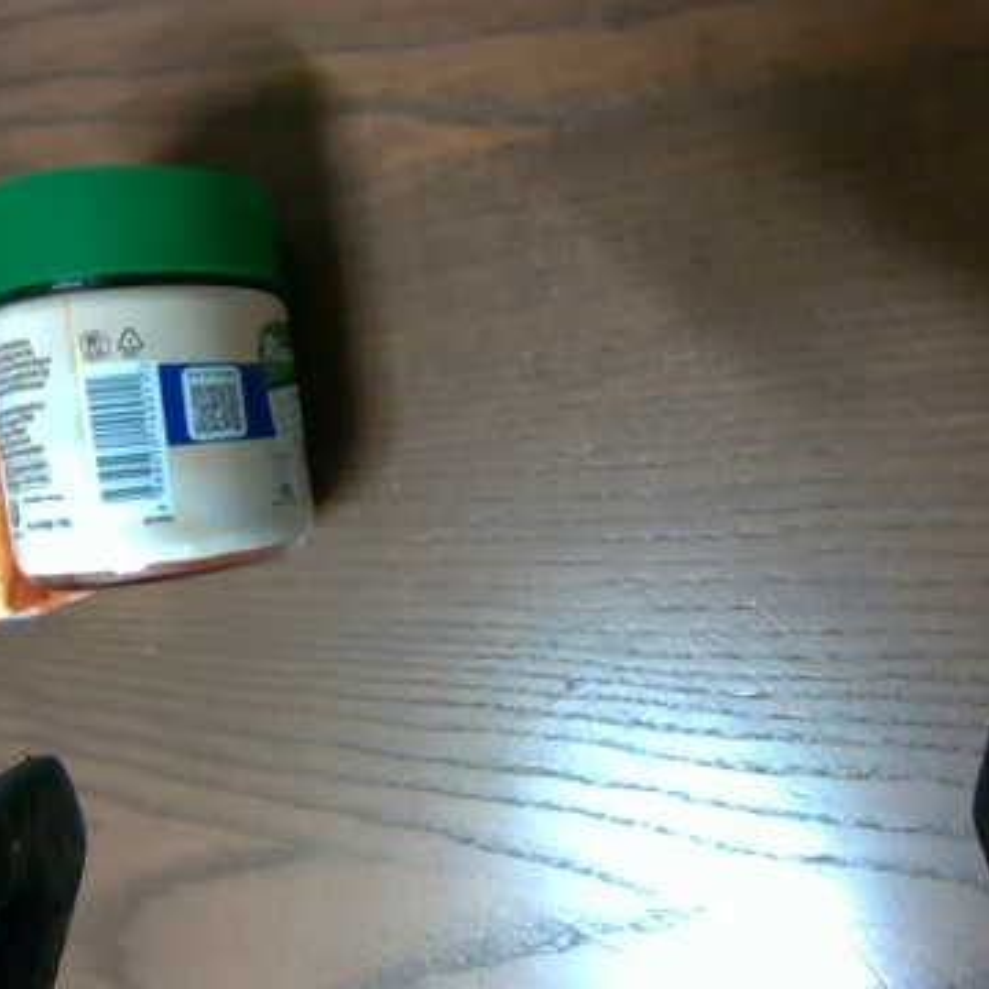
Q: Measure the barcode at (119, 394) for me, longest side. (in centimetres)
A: Probably 2.6 centimetres.
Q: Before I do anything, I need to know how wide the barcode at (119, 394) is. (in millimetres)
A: About 13 millimetres across.
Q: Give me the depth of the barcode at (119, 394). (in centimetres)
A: Roughly 17.7 centimetres.
